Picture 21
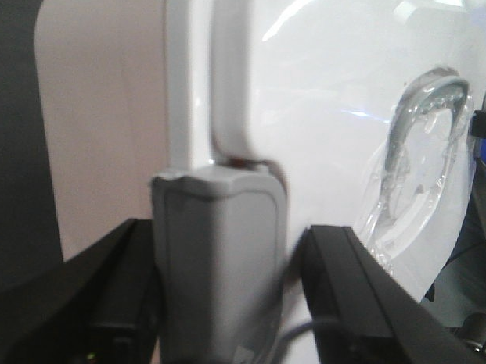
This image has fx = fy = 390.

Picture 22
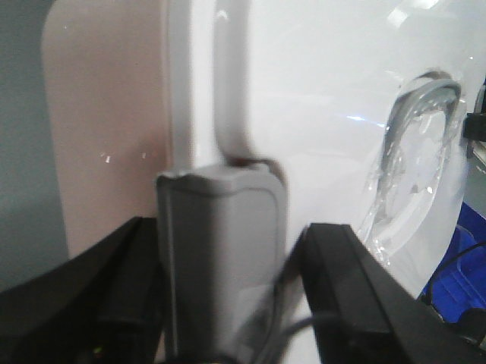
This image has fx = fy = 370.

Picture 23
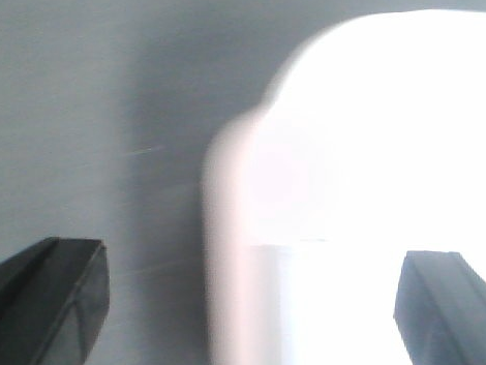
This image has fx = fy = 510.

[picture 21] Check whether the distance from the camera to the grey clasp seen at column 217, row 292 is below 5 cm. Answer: no
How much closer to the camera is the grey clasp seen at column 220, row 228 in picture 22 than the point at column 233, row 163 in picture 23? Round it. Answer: 20 cm
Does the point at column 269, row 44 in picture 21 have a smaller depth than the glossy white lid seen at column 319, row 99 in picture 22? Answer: yes
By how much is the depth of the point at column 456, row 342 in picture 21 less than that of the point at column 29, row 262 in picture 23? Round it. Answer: 4 cm
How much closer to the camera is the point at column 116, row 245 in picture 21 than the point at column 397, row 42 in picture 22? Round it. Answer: 7 cm
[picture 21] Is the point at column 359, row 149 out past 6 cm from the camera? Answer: yes
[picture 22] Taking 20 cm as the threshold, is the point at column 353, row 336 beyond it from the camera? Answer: no
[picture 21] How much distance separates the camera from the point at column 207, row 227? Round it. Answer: 8 cm
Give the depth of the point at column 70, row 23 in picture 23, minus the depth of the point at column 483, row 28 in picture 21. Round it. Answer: 8 cm
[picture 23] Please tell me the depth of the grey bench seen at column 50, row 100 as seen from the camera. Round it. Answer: 28 cm
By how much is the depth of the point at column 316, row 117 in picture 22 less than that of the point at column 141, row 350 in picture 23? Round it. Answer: 16 cm
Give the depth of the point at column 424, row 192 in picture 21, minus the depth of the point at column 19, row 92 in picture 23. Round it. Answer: -7 cm
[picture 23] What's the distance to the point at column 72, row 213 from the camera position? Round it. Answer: 28 cm
